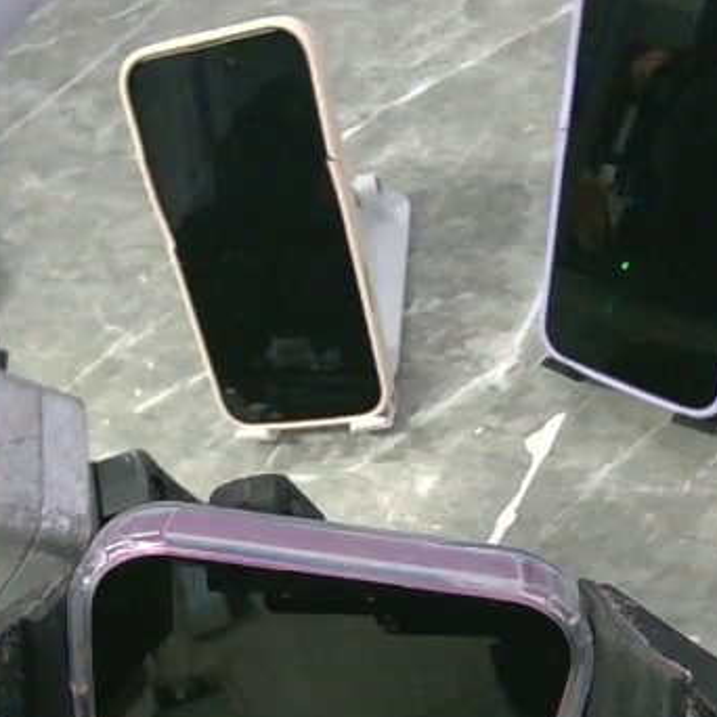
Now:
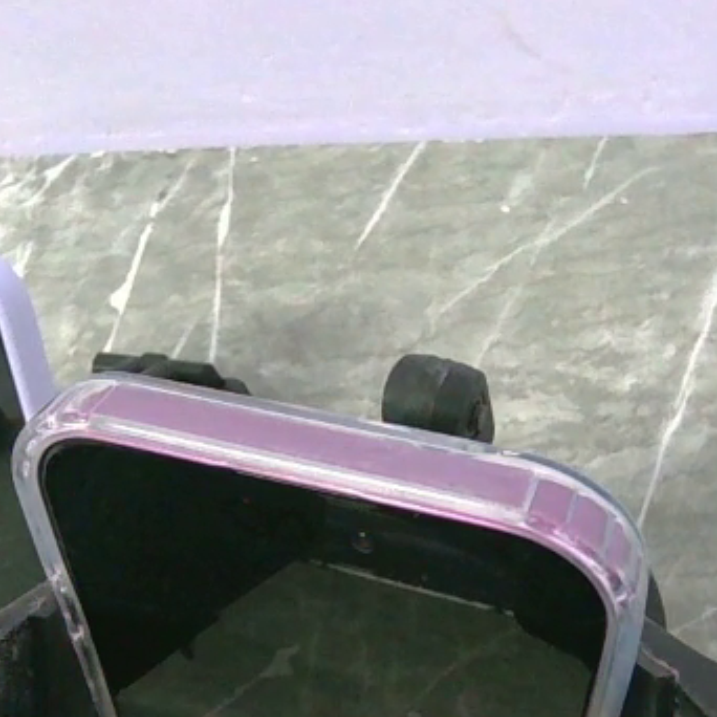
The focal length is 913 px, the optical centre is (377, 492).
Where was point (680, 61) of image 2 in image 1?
out of view
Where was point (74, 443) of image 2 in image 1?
moved
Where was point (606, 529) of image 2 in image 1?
moved
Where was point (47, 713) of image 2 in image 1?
on the gripper
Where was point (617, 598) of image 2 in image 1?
moved
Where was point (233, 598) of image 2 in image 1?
moved
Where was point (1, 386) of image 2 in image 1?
out of view
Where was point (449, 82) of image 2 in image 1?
out of view
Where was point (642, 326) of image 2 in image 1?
out of view
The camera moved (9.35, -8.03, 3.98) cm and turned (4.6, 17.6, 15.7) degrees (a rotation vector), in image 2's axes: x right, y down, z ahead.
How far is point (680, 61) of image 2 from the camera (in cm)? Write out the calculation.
Same point in image 1: out of view, so can't triangulate
Depth by eye ~ 36.5 cm
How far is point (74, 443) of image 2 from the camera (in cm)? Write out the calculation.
Same point in image 1: it moved, so can't triangulate
Depth by eye ~ 10.3 cm
